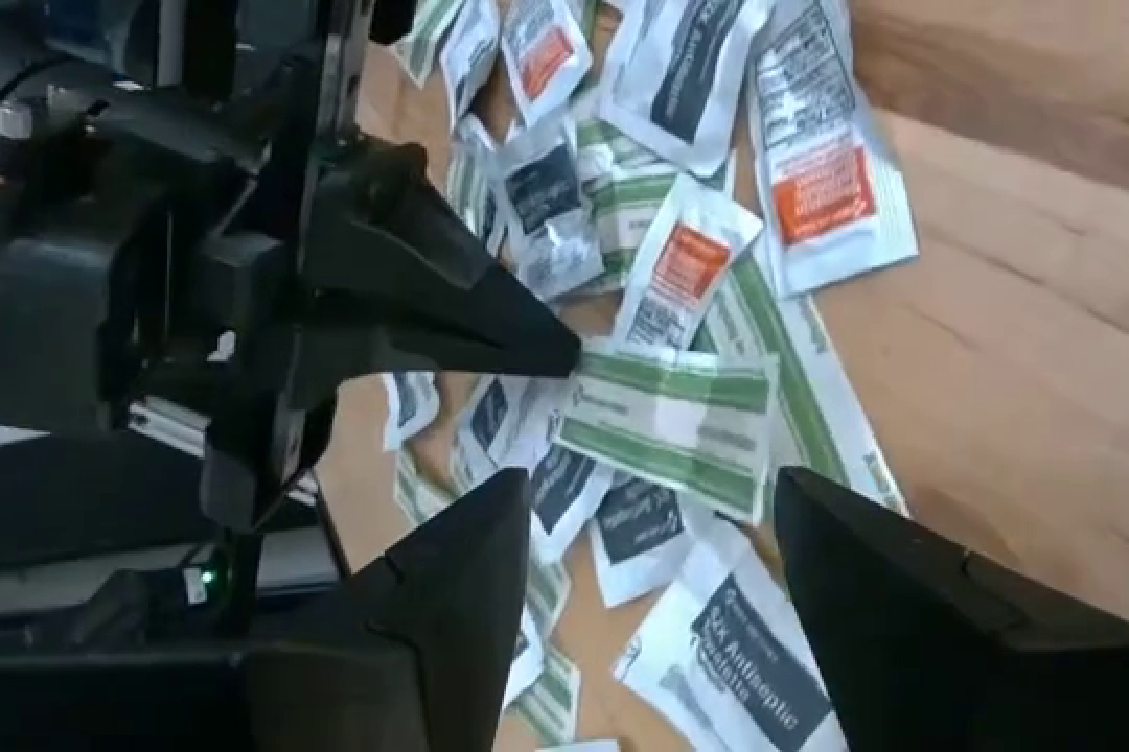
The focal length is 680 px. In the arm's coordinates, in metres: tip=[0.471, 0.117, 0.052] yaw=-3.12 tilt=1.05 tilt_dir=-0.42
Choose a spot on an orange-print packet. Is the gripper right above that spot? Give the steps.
Orange-print packet: pixel (828, 174)
Going straight down, the gripper lands at: (853, 468)
Offset right in the image ≈ -0.006 m
Offset up in the image ≈ 0.060 m
Image right, in the arm's axes = (cos(yaw), sin(yaw)) = (cos(-3.12), sin(-3.12)) = (-1.000, -0.022)
Image up, in the arm's axes = (-sin(yaw), cos(yaw)) = (0.022, -1.000)
Move = offset right * image right + offset up * image up = -0.006 * (-1.000, -0.022) + 0.060 * (0.022, -1.000) = (0.007, -0.060) m
Target = tip + move = (0.471, 0.117) + (0.007, -0.060) = (0.478, 0.057) m
Distance to move = sqrt(0.007^2 + (-0.060)^2) = 0.060 m
Lined up (within 0.02 m)? 0.060 >= 0.02, so no
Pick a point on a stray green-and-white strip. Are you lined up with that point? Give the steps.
Stray green-and-white strip: pixel (546, 707)
Going straight down, the gripper lands at: (853, 468)
Offset right in the image ≈ -0.113 m
Offset up in the image ≈ -0.092 m
Image right, in the arm's axes = (cos(yaw), sin(yaw)) = (cos(-3.12), sin(-3.12)) = (-1.000, -0.022)
Image up, in the arm's axes = (-sin(yaw), cos(yaw)) = (0.022, -1.000)
Move = offset right * image right + offset up * image up = -0.113 * (-1.000, -0.022) + (-0.092) * (0.022, -1.000) = (0.111, 0.094) m
Target = tip + move = (0.471, 0.117) + (0.111, 0.094) = (0.582, 0.211) m
Distance to move = sqrt(0.111^2 + 0.094^2) = 0.145 m
Lined up (within 0.02 m)? 0.145 >= 0.02, so no
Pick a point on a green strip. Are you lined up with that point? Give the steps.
Green strip: pixel (630, 452)
Going straight down, the gripper lands at: (853, 468)
Offset right in the image ≈ -0.065 m
Offset up in the image ≈ -0.002 m
Image right, in the arm's axes = (cos(yaw), sin(yaw)) = (cos(-3.12), sin(-3.12)) = (-1.000, -0.022)
Image up, in the arm's axes = (-sin(yaw), cos(yaw)) = (0.022, -1.000)
Move = offset right * image right + offset up * image up = -0.065 * (-1.000, -0.022) + (-0.002) * (0.022, -1.000) = (0.065, 0.003) m
Target = tip + move = (0.471, 0.117) + (0.065, 0.003) = (0.536, 0.120) m
Distance to move = sqrt(0.065^2 + 0.003^2) = 0.065 m
Lined up (within 0.02 m)? 0.065 >= 0.02, so no
